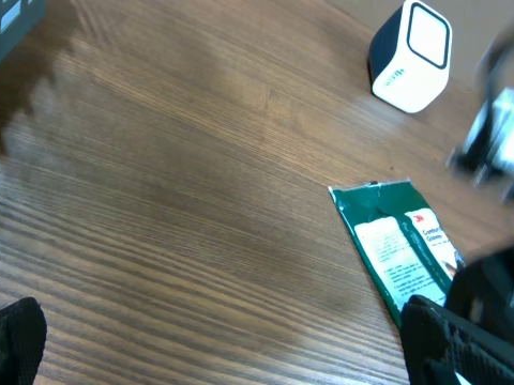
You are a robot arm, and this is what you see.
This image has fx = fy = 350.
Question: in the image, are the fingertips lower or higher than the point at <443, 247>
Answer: The fingertips are lower in the image.

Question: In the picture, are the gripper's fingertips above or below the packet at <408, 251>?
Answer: In the picture, the gripper's fingertips are below the packet at <408, 251>.

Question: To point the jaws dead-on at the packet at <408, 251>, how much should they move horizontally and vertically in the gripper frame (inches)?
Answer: You'd move 7.0 in right and 4.9 in down.

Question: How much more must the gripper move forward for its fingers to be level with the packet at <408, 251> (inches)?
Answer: Something like 8.0 in.

